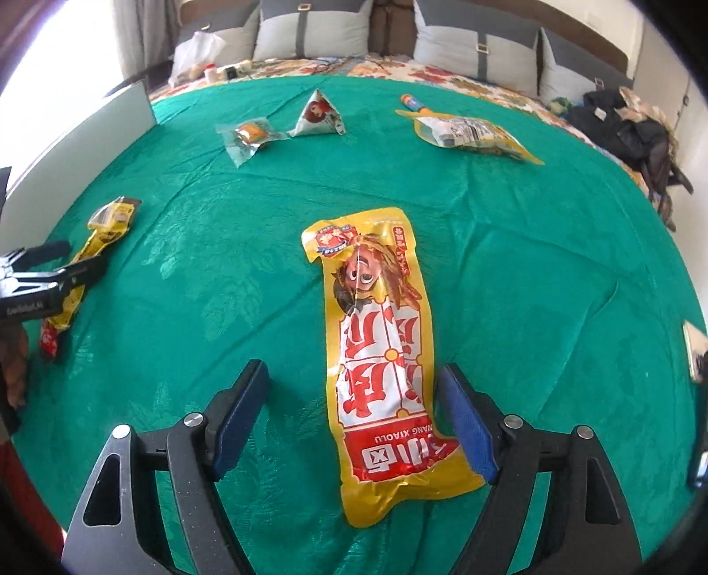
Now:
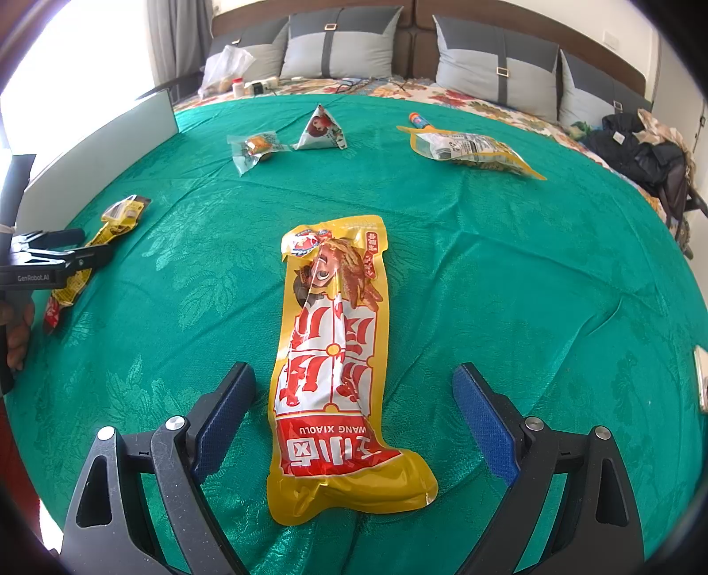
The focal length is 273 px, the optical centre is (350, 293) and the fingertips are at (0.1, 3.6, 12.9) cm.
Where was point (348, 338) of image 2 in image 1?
[400, 341]
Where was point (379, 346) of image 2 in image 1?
[425, 344]
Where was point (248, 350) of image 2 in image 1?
[290, 361]
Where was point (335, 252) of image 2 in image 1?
[374, 253]
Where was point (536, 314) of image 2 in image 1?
[549, 300]
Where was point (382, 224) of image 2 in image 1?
[405, 218]
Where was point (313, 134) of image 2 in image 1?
[311, 120]
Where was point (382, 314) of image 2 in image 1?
[424, 312]
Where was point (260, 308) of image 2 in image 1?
[294, 314]
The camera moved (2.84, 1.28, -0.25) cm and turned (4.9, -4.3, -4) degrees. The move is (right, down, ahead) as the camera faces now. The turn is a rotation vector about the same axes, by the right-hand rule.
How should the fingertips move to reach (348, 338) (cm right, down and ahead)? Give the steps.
Same point in image 1: (400, 341)
Lens distortion: small
Without the rotation = (400, 341) rotated by (-4.9, 4.3, 4) degrees = (418, 371)
Disparity in x = 418 - 348 = 70 px
Pixels from centre = 418 - 350 = 68 px
Depth = (focal length * move right - pixels from centre * move ahead) / disparity = (273 * 2.84 - 68 * (-0.25)) / 70 = (775.32 - (-17)) / 70 = 792.32 / 70 = 11.3 cm
Right of the camera = (x - centre x) * depth / focal length = (348 - 350) * 11.3 / 273 = -0.1 cm
Down from the camera = (y - centre y) * depth / focal length = (338 - 293) * 11.3 / 273 = 1.9 cm
From the fingertips = (right, down, depth) - fingertips = (-0.1, 1.9, 11.3) - (0.1, 3.6, 12.9) = (-0.2, -1.7, -1.6) cm
Between the fingers? no
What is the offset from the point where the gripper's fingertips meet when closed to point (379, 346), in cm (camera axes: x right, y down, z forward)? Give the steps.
Same point in image 1: (425, 344)
Lens distortion: small
Without the rotation = (425, 344) rotated by (-4.9, 4.3, 4) degrees = (445, 376)
Disparity in x = 445 - 379 = 66 px
Pixels from centre = 445 - 350 = 95 px
Depth = (focal length * move right - pixels from centre * move ahead) / disparity = (273 * 2.84 - 95 * (-0.25)) / 66 = (775.32 - (-23.75)) / 66 = 799.07 / 66 = 12.1 cm
Right of the camera = (x - centre x) * depth / focal length = (379 - 350) * 12.1 / 273 = 1.3 cm
Down from the camera = (y - centre y) * depth / focal length = (346 - 293) * 12.1 / 273 = 2.3 cm
From the fingertips = (right, down, depth) - fingertips = (1.3, 2.3, 12.1) - (0.1, 3.6, 12.9) = (1.2, -1.3, -0.8) cm
Between the fingers? maybe
